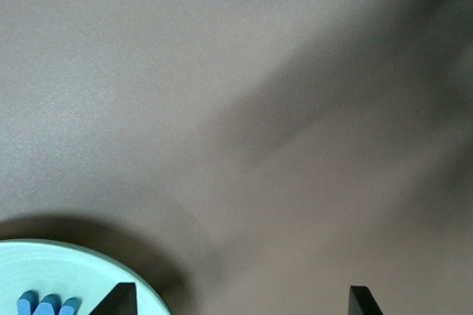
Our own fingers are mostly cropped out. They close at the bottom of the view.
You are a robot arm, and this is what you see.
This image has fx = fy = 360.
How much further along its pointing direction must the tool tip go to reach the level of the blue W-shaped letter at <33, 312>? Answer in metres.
It's 0.091 metres.

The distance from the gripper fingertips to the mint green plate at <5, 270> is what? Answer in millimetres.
Estimated at 195 millimetres.

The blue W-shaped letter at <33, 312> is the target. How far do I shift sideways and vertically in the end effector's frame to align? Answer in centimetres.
You'd move 15.9 centimetres to the left and 5.2 centimetres down.

